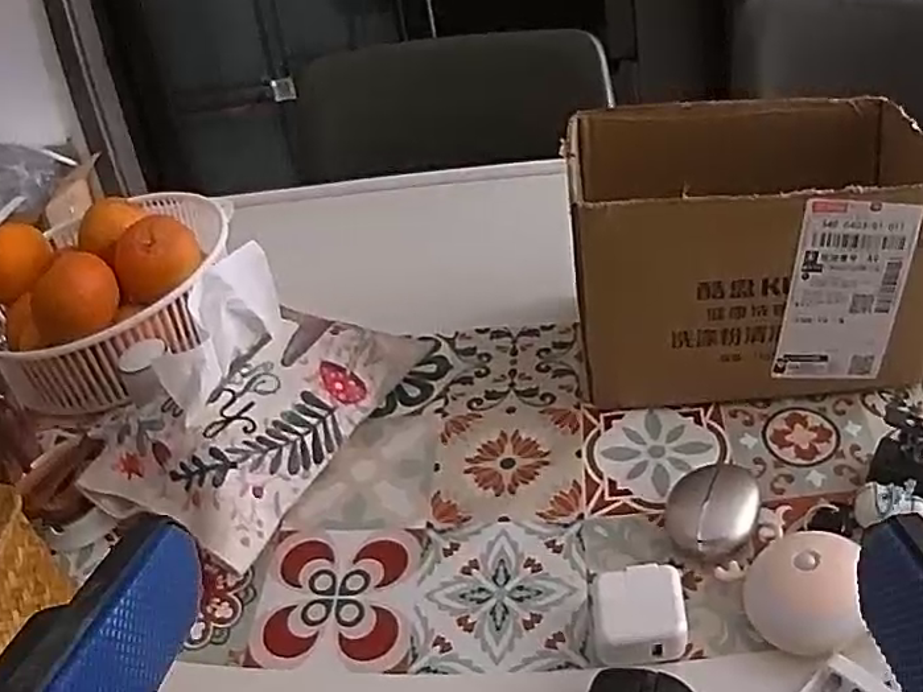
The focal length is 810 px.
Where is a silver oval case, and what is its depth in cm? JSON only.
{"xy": [713, 513], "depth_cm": 41.8}
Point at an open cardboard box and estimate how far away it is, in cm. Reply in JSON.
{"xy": [763, 255], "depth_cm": 45.5}
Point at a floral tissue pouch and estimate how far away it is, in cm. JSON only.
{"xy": [262, 414], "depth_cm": 47.6}
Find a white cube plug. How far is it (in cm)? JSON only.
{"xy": [638, 614], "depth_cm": 37.0}
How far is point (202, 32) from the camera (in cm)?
172.0
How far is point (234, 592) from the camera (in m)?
0.436
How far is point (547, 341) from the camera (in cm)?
60.8
